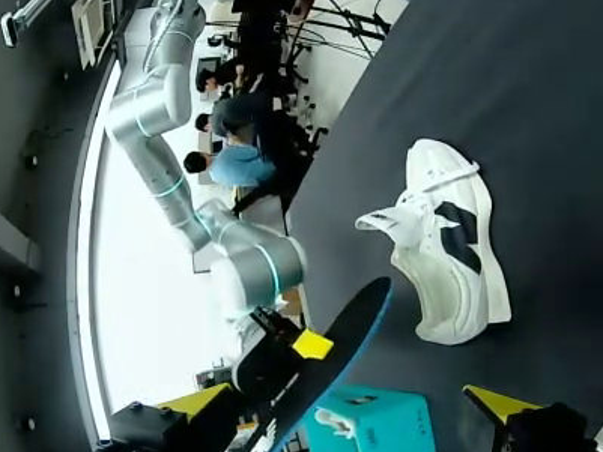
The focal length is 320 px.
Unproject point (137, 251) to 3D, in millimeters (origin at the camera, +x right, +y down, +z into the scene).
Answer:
(-1850, 223, 3230)

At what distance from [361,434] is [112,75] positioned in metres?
4.906

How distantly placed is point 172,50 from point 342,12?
3.542 ft

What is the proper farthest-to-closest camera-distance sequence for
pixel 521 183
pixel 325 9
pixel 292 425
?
pixel 325 9 > pixel 521 183 > pixel 292 425

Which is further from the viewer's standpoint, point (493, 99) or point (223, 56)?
point (223, 56)

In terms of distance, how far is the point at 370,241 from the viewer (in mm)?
672

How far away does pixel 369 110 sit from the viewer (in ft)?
2.117

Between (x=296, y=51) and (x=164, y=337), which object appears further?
(x=296, y=51)

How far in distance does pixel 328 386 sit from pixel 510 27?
0.471 meters

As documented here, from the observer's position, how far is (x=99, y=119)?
3306 mm

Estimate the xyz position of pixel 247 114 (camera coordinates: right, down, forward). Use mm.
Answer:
(-531, -1060, 2869)

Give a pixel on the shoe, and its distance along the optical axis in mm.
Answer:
(448, 257), 338 mm

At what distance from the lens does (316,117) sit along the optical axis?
300.1cm

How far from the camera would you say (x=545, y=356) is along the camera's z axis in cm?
27.1

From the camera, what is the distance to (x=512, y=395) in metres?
0.310

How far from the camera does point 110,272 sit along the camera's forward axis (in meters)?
3.061

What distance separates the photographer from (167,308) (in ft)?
10.161

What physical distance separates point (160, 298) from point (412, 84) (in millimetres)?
3278
